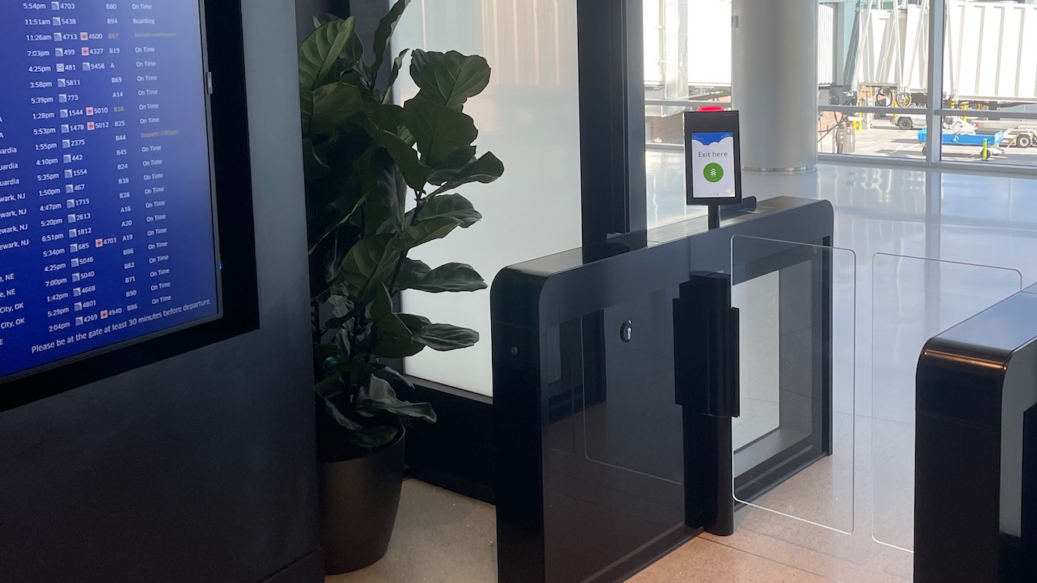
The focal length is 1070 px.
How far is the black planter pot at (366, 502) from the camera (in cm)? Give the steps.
Endpoints: (401, 431), (326, 573)
True size ≈ 38.9 cm
Size in the image = √((401 - 326)² + (573 - 431)²) = 161 px
Depth = focal length · true size / size in the image = 1070 · 38.9 / 161 = 258.5 cm
